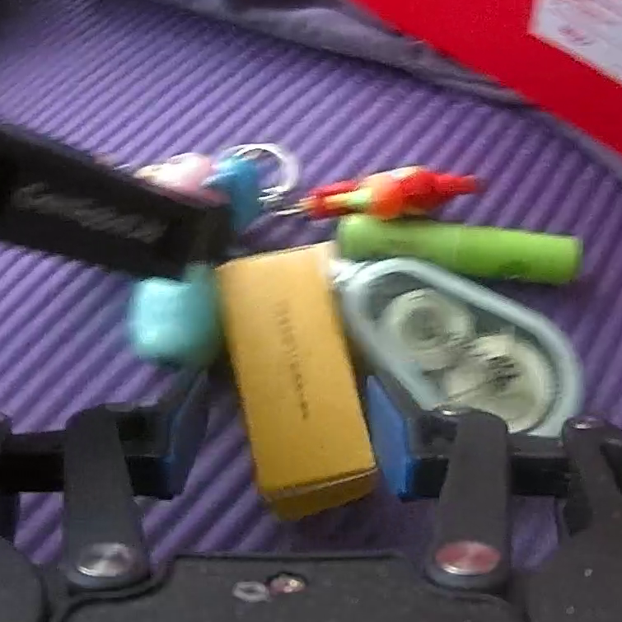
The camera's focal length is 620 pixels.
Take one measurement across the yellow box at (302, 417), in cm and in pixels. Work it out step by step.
Real size ≈ 6.5 cm
Edge pixels: (271, 252), (320, 510)
Apparent size = √((320 - 271)² + (510 - 252)²) = 263 px
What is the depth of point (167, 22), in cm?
30.7
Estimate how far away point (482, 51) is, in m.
0.24
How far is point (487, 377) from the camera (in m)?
0.17
